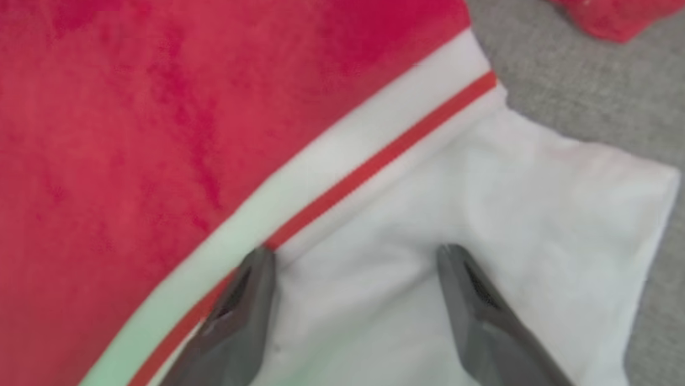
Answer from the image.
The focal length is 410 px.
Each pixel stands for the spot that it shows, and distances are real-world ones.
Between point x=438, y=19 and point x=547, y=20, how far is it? Roughly 2.8 centimeters.
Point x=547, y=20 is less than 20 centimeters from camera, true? yep
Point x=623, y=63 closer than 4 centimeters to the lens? nope
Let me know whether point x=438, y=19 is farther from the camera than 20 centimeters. nope
